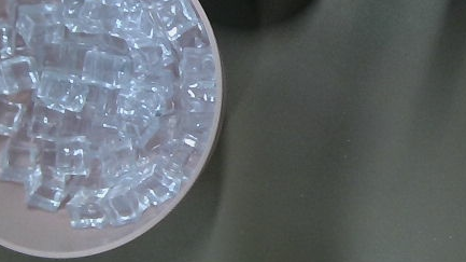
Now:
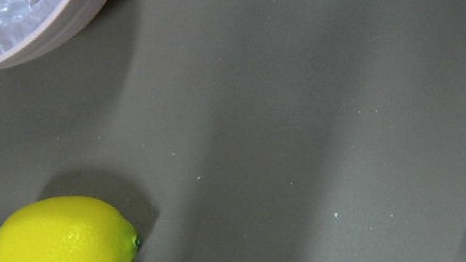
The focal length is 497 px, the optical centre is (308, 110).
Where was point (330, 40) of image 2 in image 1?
[403, 174]
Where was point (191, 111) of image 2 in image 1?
[277, 245]
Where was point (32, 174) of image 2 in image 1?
out of view
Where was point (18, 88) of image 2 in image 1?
hidden
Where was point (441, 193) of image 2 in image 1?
out of view
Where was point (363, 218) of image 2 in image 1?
out of view
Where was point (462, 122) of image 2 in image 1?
out of view
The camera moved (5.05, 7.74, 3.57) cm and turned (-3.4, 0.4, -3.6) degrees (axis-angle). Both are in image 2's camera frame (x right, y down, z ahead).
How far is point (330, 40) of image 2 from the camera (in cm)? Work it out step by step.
In image 1: (403, 174)
Lens distortion: small
With the camera's turn undone = (403, 174) rotated by (3.4, -0.4, 3.6) degrees = (396, 150)
Parallax in y = 150 - 40 = 110 px
Pixels from centre = 150 - 110 = 40 px
Depth = (focal length * move down - pixels from centre * move ahead) / parallax = (497 * 7.74 - 40 * 3.57) / 110 = (3846.78 - 142.8) / 110 = 3703.98 / 110 = 33.7 cm
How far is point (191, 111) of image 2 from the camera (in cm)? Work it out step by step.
In image 1: (277, 245)
Lens distortion: small
With the camera's turn undone = (277, 245) rotated by (3.4, -0.4, 3.6) degrees = (267, 212)
Parallax in y = 212 - 111 = 101 px
Pixels from centre = 212 - 110 = 102 px
Depth = (focal length * move down - pixels from centre * move ahead) / parallax = (497 * 7.74 - 102 * 3.57) / 101 = (3846.78 - 364.14) / 101 = 3482.64 / 101 = 34.5 cm
